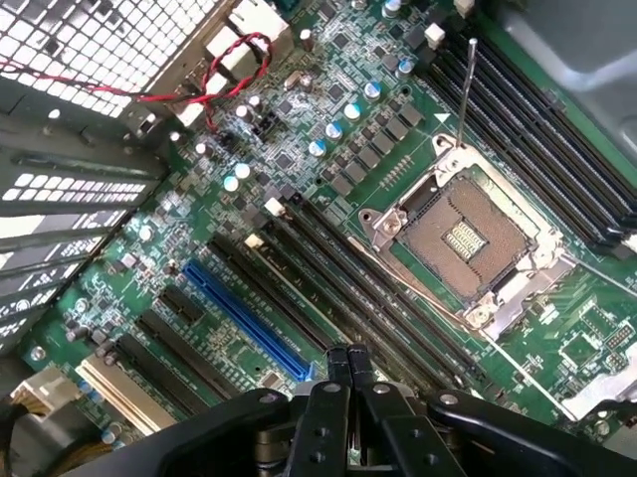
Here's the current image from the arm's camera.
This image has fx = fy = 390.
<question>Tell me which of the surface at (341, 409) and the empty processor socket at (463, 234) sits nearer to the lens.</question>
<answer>surface at (341, 409)</answer>
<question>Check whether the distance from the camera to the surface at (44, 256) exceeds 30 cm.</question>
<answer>no</answer>
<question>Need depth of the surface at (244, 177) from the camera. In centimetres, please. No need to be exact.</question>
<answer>21</answer>
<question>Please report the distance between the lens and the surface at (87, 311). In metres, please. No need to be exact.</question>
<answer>0.23</answer>
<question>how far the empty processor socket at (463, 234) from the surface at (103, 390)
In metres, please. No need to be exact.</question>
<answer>0.22</answer>
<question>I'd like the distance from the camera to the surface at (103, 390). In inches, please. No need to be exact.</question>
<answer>8</answer>
